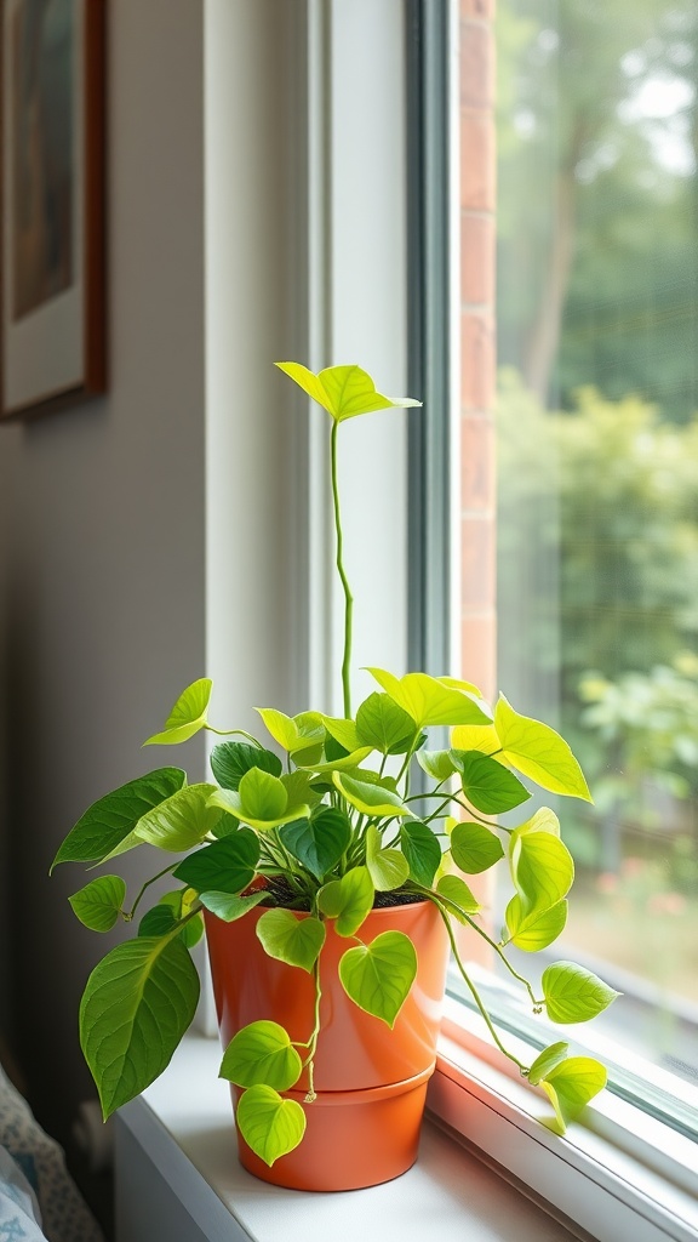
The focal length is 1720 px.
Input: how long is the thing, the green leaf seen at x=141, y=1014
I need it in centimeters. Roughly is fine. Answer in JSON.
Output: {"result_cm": 11}
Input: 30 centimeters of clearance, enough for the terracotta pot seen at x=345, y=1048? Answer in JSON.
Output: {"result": true}
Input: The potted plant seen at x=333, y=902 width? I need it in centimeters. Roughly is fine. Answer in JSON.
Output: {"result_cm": 33}
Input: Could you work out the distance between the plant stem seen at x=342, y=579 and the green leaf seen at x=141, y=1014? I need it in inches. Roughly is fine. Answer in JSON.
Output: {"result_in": 11}
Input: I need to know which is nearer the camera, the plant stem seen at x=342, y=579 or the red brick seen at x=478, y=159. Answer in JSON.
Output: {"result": "plant stem"}
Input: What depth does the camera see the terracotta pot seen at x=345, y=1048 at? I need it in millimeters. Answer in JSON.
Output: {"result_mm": 1031}
